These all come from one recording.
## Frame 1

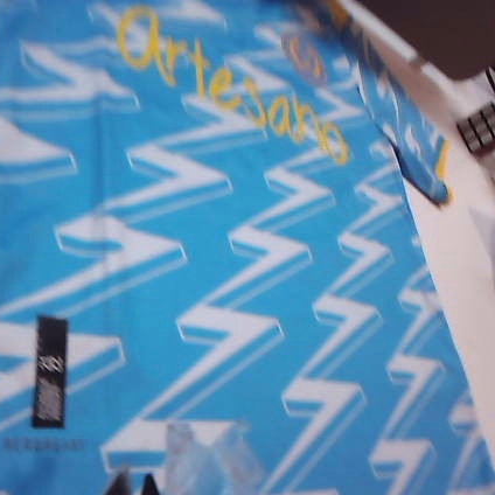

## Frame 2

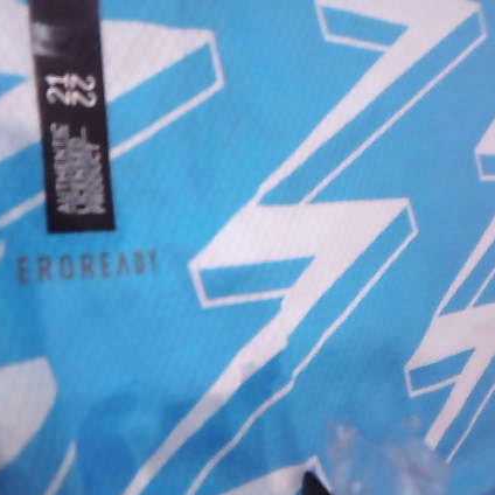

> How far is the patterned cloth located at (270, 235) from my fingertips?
3.1 in
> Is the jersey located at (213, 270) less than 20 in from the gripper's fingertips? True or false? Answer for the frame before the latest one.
true
